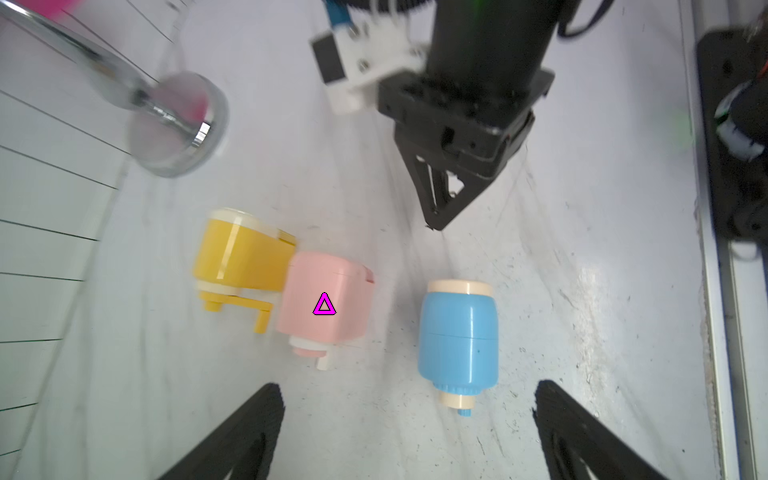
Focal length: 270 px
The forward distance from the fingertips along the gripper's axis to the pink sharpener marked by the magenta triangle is 9.9 cm.
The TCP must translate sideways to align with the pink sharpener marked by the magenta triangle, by 5.1 cm to the left.
